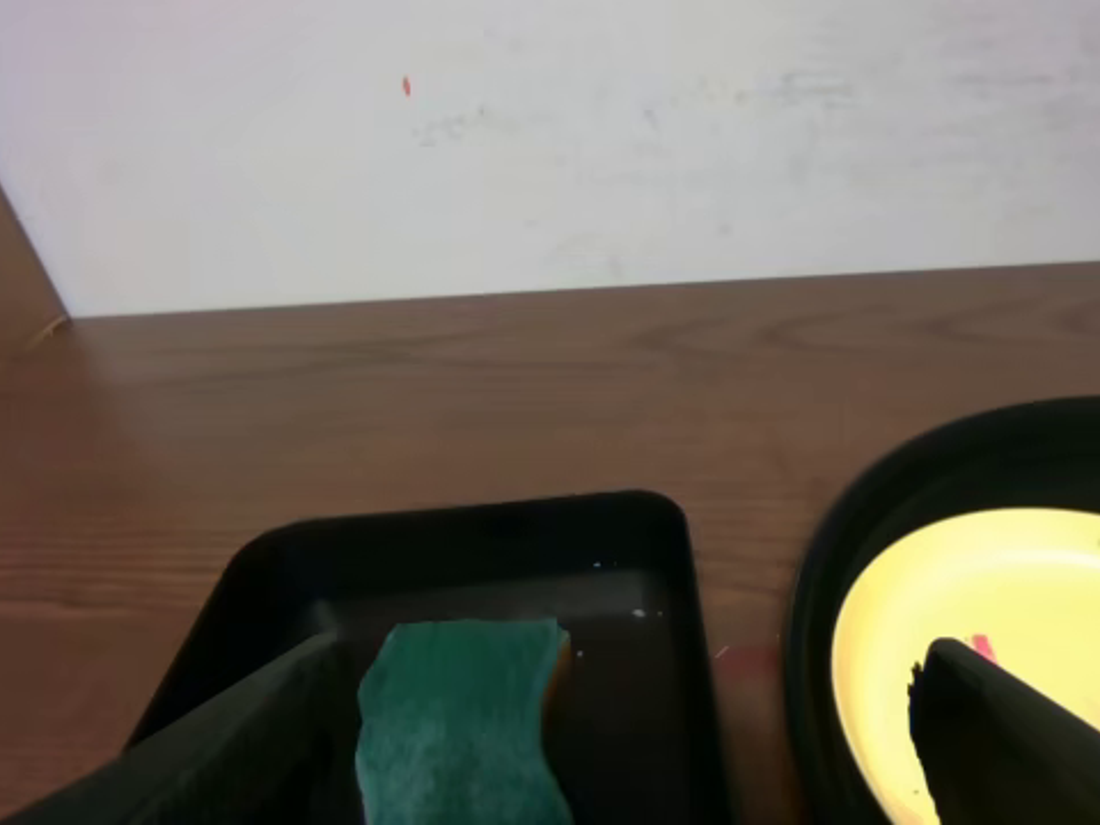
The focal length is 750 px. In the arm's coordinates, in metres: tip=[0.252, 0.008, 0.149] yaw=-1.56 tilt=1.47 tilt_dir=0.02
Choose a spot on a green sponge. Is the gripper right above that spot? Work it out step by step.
Green sponge: pixel (450, 752)
Spot straight below the gripper: below the image
Gap right in the image ≈ -0.068 m
Gap up in the image ≈ 0.081 m
Image right, in the arm's axes = (cos(yaw), sin(yaw)) = (cos(-1.56), sin(-1.56)) = (0.011, -1.000)
Image up, in the arm's axes = (-sin(yaw), cos(yaw)) = (1.000, 0.011)
Move = gap right * image right + gap up * image up = -0.068 * (0.011, -1.000) + 0.081 * (1.000, 0.011) = (0.080, 0.069) m
Goal = tip + move = (0.252, 0.008) + (0.080, 0.069) = (0.332, 0.077) m
Length of the move = sqrt(0.080^2 + 0.069^2) = 0.106 m
Lined up (within 0.02 m)? 0.106 >= 0.02, so no
